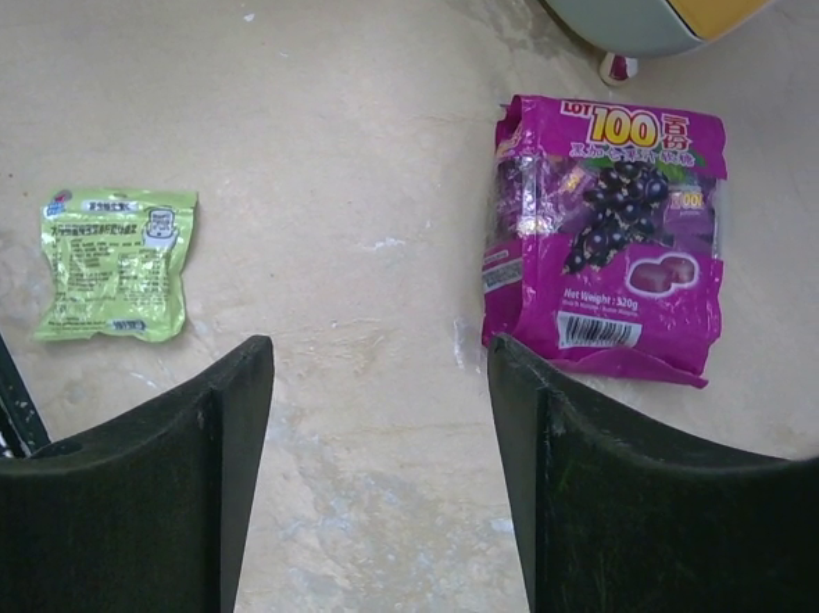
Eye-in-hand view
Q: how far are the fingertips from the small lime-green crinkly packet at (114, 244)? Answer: 245 mm.
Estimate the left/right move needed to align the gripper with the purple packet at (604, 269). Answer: Right by 127 mm.
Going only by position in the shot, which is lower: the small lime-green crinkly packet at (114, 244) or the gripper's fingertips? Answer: The gripper's fingertips.
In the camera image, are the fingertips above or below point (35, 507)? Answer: Above.
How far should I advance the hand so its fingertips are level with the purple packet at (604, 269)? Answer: 121 mm.
